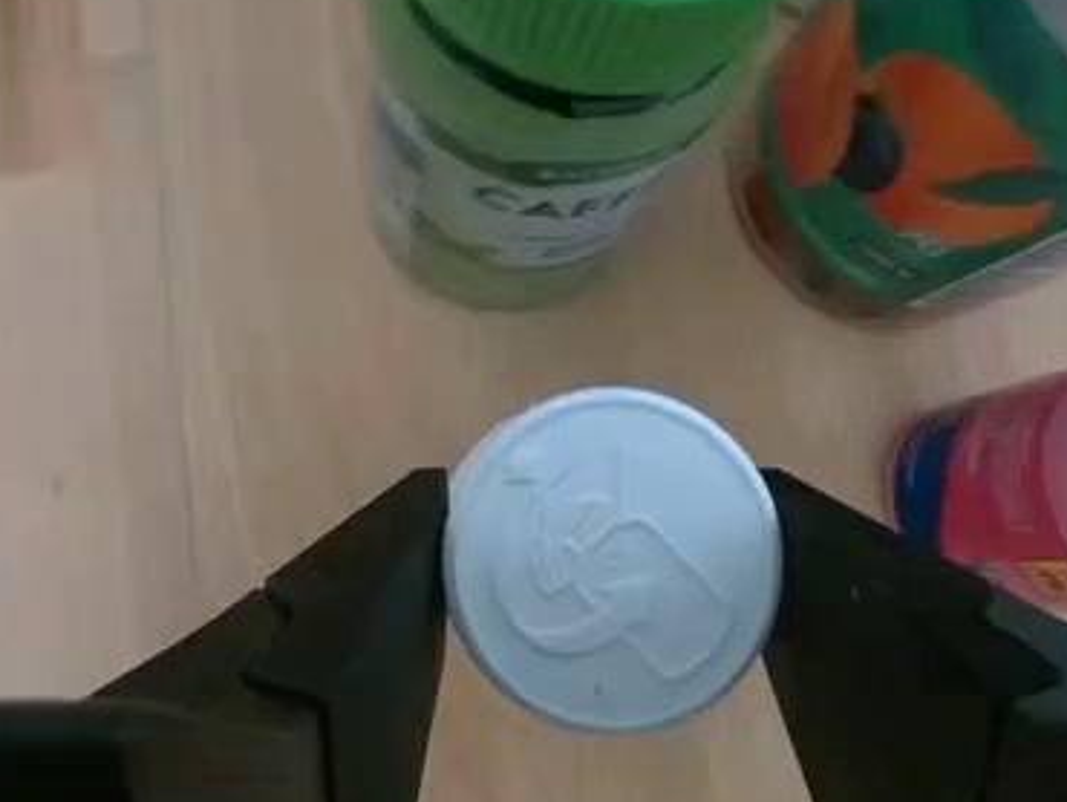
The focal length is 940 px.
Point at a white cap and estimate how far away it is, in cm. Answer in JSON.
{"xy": [612, 549], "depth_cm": 9.8}
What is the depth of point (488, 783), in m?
0.16
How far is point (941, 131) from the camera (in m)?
0.13
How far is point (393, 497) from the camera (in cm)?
9.5
